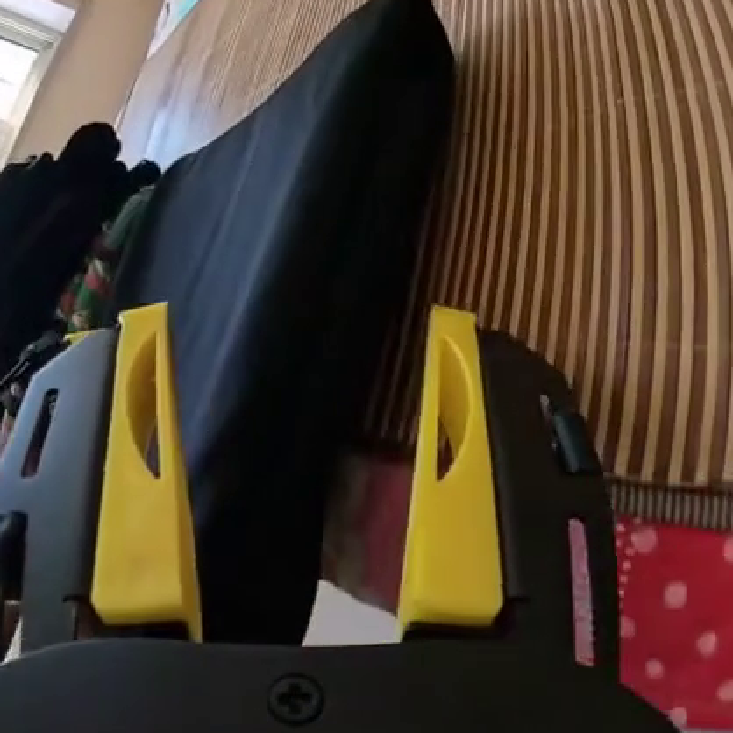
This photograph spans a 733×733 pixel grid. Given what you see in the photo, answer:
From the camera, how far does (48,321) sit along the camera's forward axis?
492mm

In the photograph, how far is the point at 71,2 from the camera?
1208mm

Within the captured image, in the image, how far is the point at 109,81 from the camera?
1.353 metres

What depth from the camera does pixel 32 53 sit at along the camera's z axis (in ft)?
4.317

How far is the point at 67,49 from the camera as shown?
124.6 cm
